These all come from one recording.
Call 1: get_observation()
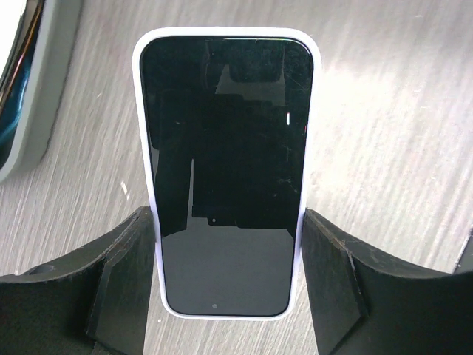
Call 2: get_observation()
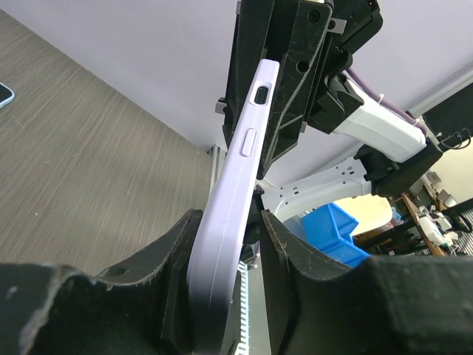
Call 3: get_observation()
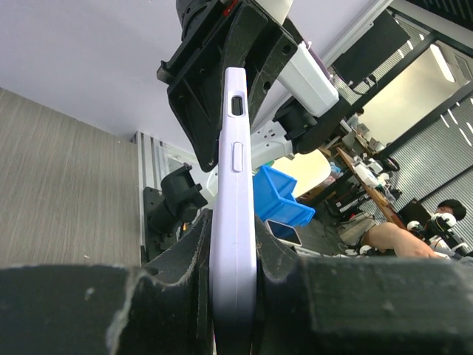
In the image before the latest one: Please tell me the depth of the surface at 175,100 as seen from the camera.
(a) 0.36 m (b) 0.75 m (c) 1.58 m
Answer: b
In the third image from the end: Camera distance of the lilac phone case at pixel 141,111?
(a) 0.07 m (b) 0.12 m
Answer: b
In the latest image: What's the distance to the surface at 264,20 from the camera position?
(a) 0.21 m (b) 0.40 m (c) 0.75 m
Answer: a
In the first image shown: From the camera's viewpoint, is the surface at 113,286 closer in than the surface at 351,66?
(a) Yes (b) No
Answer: a
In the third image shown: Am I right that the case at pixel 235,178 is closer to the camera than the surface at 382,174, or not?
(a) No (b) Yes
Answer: b
